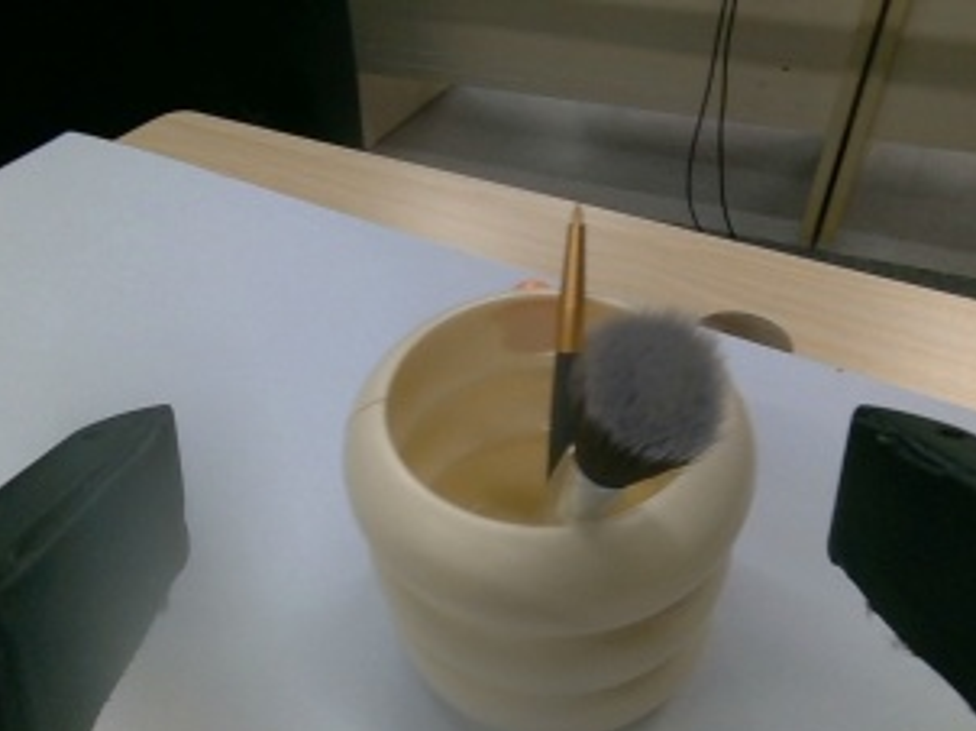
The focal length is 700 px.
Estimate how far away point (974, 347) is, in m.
0.331
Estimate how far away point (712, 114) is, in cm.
136.7
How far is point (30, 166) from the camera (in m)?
0.534
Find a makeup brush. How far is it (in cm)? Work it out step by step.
Position in the image: (647, 380)
Endpoints: (580, 410), (714, 434)
Size in pixels = sqrt((714 - 580)^2 + (434 - 410)^2) = 136 px
Physical size ≈ 2.0 cm
Depth = focal length * physical size / size in pixels = 700 * 2.0 / 136 = 10.3 cm
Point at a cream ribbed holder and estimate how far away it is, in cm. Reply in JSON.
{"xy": [554, 612], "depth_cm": 15.0}
